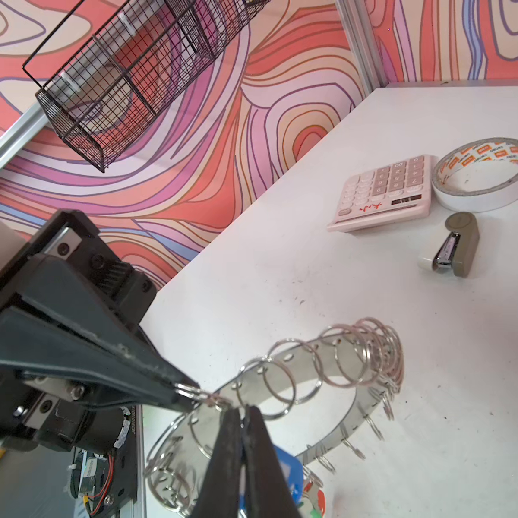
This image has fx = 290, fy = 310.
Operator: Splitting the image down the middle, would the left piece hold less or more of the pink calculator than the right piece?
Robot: less
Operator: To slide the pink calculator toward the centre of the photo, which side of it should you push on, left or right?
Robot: right
